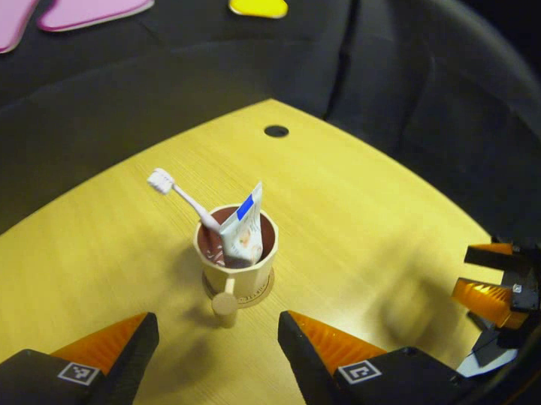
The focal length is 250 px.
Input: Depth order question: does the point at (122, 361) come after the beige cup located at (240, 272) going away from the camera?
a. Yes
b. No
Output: b
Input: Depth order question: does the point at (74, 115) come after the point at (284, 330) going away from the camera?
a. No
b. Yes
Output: b
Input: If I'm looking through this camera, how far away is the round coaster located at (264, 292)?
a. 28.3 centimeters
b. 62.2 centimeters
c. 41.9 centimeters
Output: a
